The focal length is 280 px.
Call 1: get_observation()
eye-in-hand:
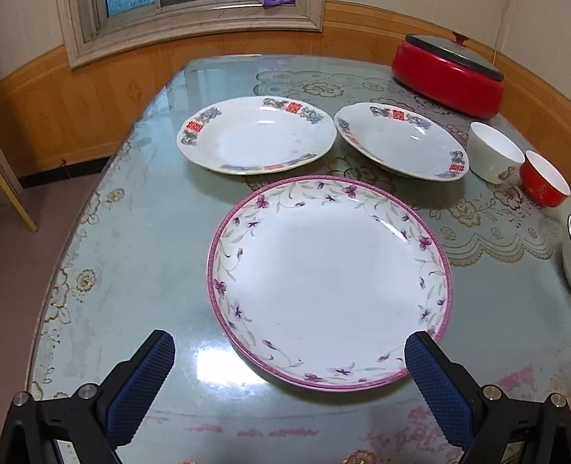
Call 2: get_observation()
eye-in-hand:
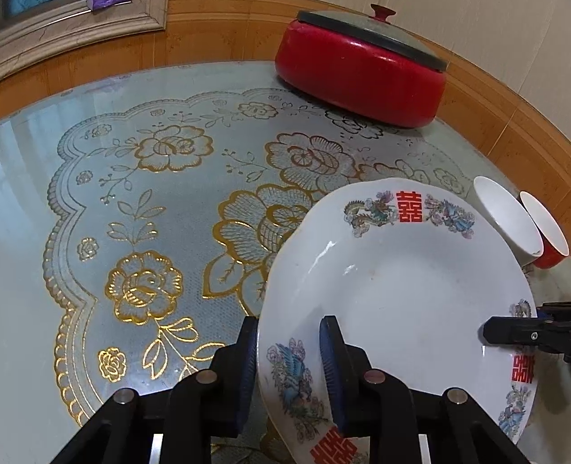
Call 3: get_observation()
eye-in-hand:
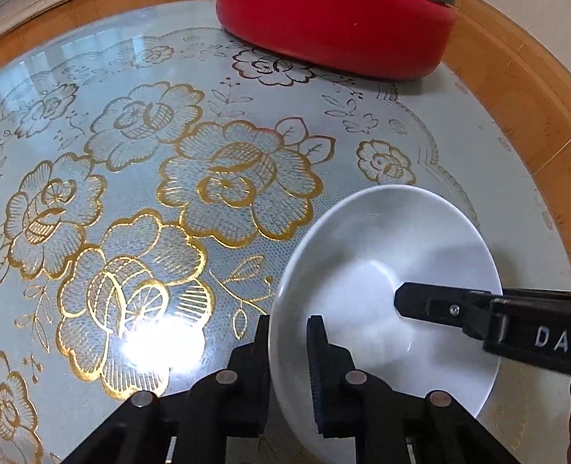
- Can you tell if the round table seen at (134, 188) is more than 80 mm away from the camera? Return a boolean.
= true
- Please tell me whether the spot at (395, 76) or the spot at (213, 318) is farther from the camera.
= spot at (395, 76)
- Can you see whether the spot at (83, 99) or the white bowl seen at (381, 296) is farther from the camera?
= spot at (83, 99)
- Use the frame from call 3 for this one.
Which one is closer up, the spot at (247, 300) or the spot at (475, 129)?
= spot at (247, 300)
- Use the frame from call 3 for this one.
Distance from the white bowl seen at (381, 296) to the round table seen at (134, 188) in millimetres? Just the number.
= 172
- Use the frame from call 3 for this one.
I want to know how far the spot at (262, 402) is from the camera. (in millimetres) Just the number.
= 67
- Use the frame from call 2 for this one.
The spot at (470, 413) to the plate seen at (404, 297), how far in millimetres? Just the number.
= 107
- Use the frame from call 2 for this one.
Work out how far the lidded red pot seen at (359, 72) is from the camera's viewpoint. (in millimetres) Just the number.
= 343
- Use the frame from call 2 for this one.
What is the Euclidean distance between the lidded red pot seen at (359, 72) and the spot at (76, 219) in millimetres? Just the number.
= 390
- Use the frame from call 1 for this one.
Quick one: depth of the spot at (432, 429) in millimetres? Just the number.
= 152
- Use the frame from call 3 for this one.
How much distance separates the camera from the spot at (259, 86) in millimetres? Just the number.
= 240
